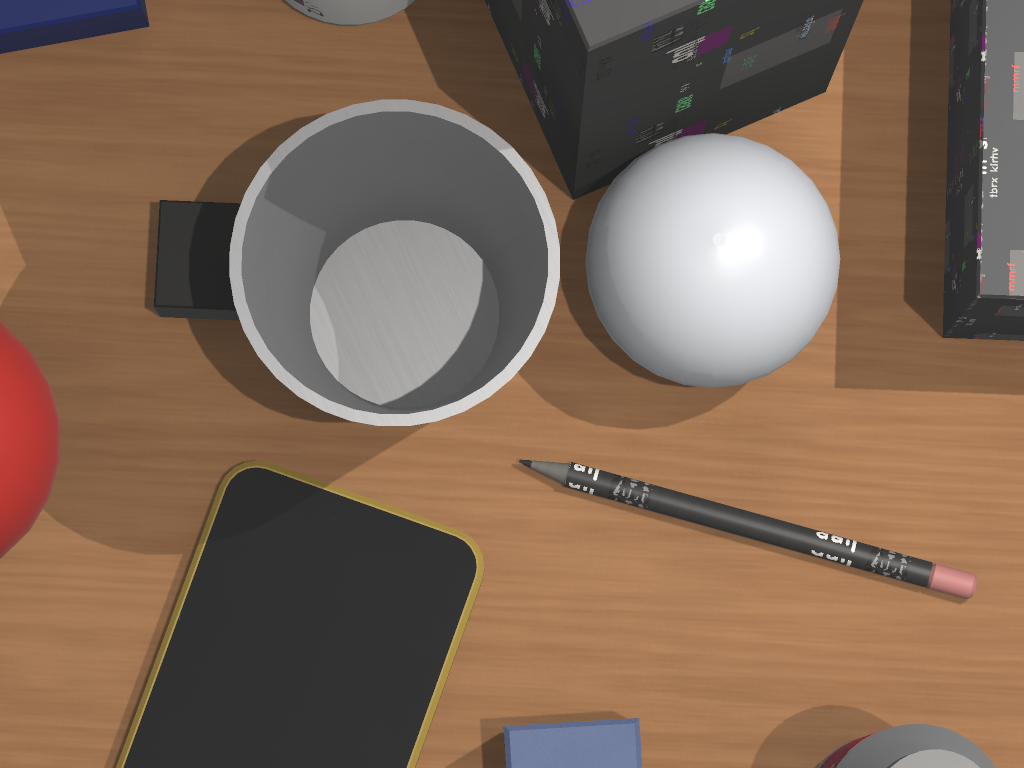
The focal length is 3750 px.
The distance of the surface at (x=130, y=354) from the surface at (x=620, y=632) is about 15 centimeters.
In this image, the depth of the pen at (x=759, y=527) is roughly 100 centimeters.
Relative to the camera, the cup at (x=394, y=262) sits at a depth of 101 centimeters.
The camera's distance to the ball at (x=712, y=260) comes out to 95 centimeters.
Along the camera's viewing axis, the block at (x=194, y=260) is 100 centimeters out.
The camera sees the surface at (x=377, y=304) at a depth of 101 centimeters.
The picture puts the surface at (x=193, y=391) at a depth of 101 centimeters.
